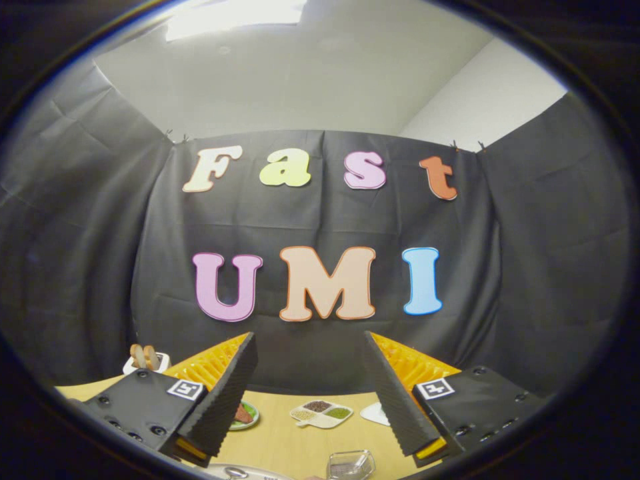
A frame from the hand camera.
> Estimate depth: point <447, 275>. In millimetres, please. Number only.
758
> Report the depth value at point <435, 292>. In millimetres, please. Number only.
733
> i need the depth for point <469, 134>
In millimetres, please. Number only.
1322
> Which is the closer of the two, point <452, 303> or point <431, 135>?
point <452, 303>
